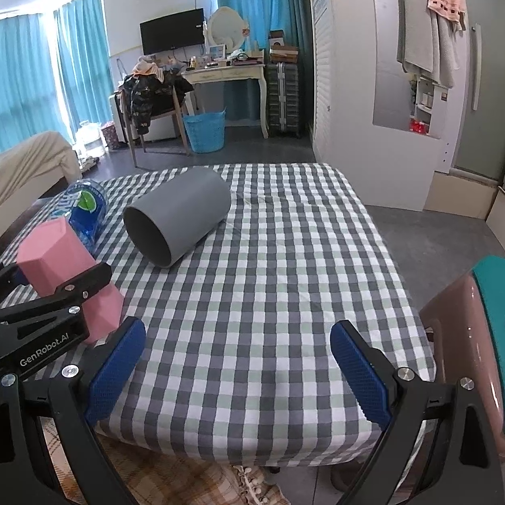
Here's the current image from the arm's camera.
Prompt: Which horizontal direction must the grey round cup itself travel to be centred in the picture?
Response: right

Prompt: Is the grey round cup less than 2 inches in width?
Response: no

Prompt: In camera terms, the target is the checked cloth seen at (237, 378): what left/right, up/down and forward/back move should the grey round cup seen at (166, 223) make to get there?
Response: right by 2 inches, down by 4 inches, back by 2 inches

